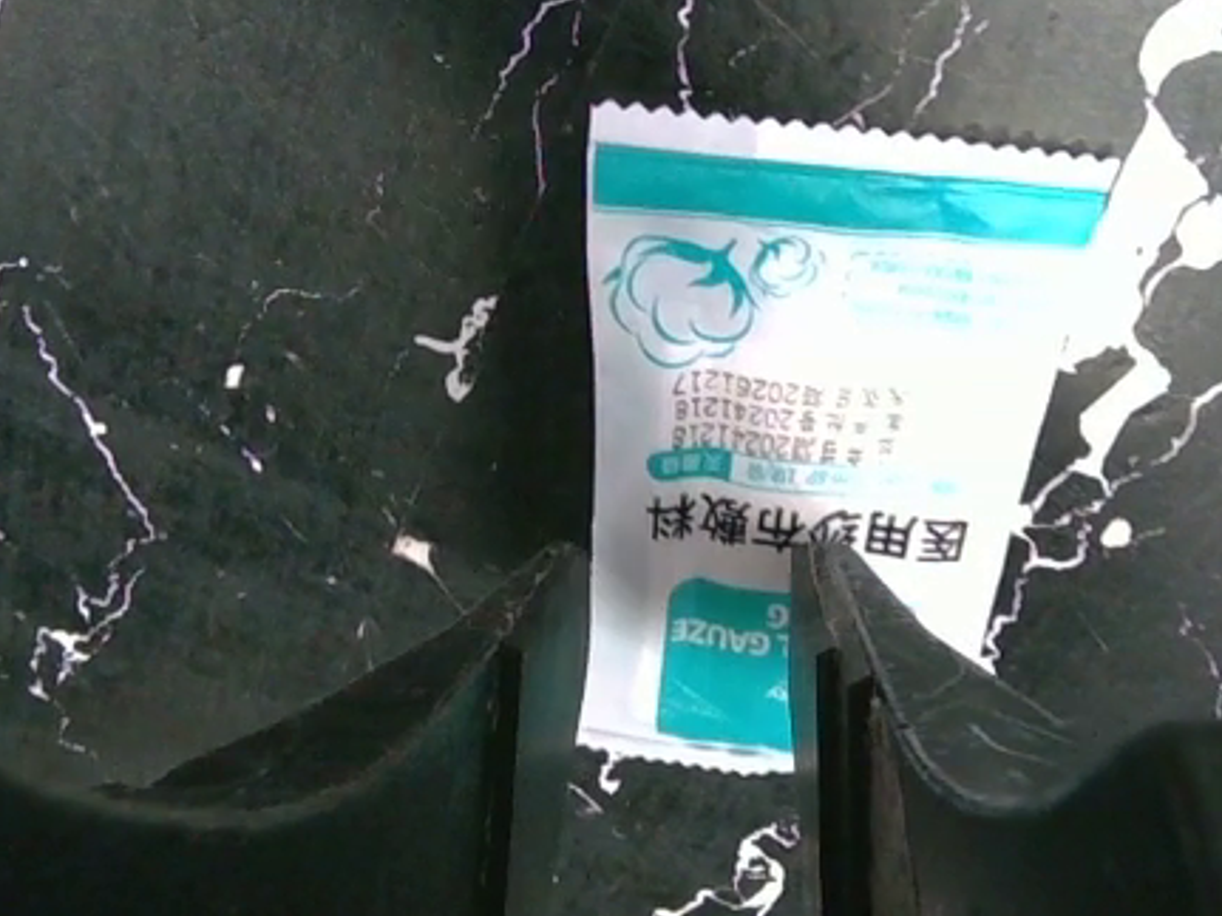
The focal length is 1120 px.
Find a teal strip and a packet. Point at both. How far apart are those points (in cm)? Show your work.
Teal strip: pixel (636, 182), depth ≈ 13.0 cm
Packet: pixel (832, 310), depth ≈ 13.8 cm
Offset in the image plane ≈ 2.7 cm
Depth offset = 13.8 − 13.0 = 0.8 cm
Straight-line distance = √(offset in the image plane² + depth offset²) = √(2.7² + 0.8²) = 2.8 cm
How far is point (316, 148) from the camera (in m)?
0.13
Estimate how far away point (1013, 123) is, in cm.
12.5
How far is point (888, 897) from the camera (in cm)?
7.4
